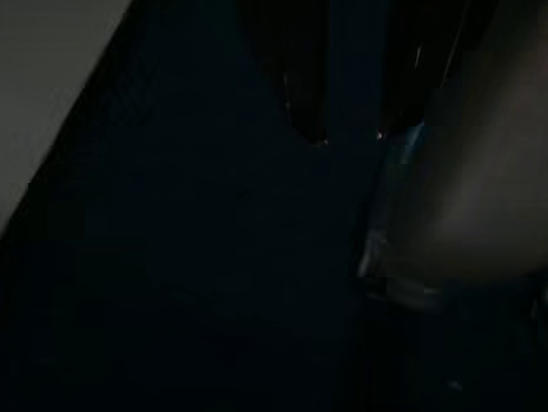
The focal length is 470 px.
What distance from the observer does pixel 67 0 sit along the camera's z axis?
31.84 inches

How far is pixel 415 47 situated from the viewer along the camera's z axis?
74 mm

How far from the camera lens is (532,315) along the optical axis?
0.534m

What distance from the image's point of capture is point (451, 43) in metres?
0.072

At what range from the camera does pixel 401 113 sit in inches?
3.61

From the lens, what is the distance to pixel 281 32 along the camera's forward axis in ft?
0.240
